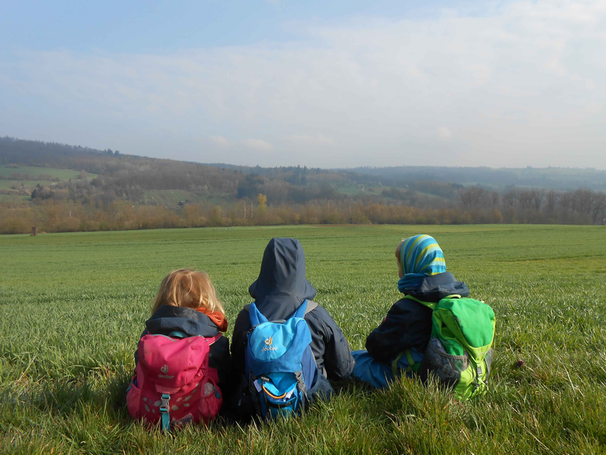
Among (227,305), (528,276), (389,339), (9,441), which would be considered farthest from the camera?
(528,276)

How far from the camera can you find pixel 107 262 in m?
30.5

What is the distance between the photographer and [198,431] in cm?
223

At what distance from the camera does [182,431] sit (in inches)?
88.9

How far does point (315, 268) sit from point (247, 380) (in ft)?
64.2

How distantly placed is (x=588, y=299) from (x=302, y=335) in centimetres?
622

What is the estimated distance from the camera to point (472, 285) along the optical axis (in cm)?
1109

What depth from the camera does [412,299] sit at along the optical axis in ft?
9.28

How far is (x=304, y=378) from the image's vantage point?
8.02 feet

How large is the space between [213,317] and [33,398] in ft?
4.61

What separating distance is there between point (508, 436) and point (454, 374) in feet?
1.60

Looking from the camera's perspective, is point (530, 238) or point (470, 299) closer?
point (470, 299)

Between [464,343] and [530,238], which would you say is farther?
[530,238]

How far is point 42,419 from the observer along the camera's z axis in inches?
93.2

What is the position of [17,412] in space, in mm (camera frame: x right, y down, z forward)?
(-1848, 1195, 2430)

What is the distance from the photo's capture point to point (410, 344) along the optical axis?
2793 millimetres

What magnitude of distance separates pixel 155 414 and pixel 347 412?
1195mm

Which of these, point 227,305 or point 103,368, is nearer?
point 103,368

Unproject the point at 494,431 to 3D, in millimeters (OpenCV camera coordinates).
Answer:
(1038, 1104, 2035)

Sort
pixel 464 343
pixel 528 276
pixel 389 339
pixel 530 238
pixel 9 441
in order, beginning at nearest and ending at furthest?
pixel 9 441
pixel 464 343
pixel 389 339
pixel 528 276
pixel 530 238

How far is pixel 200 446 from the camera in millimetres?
2061

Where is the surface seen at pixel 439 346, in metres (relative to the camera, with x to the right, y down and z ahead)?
(0.91, 0.79, 2.48)

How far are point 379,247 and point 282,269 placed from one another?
37254 mm
